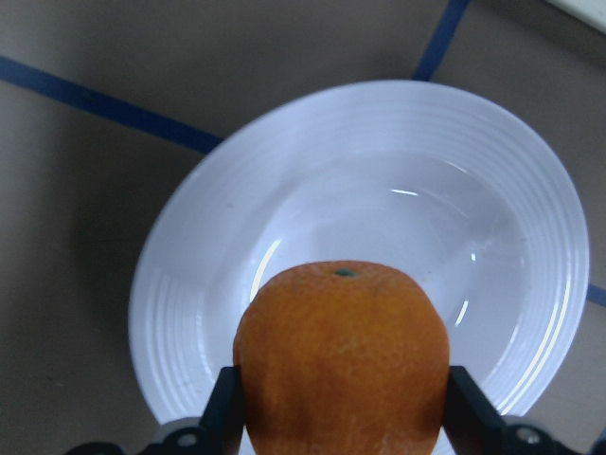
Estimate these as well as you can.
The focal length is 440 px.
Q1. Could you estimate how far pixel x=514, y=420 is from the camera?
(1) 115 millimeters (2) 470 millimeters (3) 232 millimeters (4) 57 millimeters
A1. 1

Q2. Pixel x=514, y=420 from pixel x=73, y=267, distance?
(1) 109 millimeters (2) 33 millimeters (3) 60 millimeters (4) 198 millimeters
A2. 4

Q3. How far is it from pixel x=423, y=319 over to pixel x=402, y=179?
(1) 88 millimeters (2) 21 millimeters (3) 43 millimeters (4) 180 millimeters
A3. 1

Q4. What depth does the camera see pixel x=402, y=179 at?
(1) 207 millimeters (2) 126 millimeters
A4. 1

